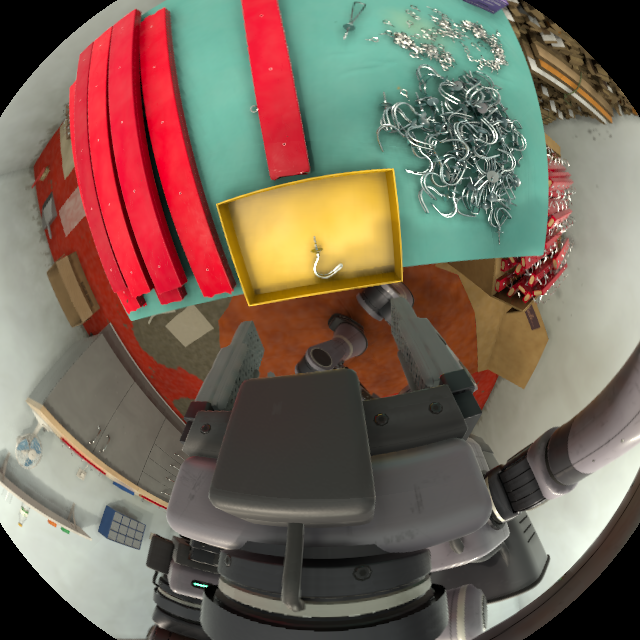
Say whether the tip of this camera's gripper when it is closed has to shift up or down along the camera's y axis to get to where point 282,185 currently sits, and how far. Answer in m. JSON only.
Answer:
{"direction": "up", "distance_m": 0.139}

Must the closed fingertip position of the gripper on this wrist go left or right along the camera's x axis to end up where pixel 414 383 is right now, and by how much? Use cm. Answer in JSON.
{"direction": "right", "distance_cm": 4.7}

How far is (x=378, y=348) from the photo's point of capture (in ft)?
4.174

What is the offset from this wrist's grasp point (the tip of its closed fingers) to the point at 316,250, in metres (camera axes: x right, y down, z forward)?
(-0.006, -0.085, 0.099)

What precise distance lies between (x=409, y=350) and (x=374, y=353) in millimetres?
1219

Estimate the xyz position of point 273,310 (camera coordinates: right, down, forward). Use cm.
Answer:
(-23.6, -4.8, 114.1)

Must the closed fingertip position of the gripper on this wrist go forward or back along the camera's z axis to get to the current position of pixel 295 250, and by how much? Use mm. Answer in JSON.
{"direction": "forward", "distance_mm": 108}

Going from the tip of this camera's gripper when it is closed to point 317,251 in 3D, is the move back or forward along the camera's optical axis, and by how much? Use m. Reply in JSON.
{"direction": "forward", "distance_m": 0.095}

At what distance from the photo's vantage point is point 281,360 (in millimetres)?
1321

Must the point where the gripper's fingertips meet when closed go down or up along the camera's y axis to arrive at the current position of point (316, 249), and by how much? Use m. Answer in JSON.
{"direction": "up", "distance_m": 0.086}

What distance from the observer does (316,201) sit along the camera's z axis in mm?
234

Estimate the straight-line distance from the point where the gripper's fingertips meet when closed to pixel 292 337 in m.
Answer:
1.088

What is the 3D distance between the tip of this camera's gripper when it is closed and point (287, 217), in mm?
155

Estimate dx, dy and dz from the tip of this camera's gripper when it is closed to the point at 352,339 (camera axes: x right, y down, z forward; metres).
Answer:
(0.136, 0.079, 0.808)

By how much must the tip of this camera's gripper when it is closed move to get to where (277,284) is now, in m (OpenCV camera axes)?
(-0.057, -0.050, 0.132)

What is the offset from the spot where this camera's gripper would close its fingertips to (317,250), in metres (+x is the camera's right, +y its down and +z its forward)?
(-0.005, -0.085, 0.098)

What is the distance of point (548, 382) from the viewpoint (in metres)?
0.874

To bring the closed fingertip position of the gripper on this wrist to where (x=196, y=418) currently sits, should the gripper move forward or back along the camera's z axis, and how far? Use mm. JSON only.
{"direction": "back", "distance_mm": 84}
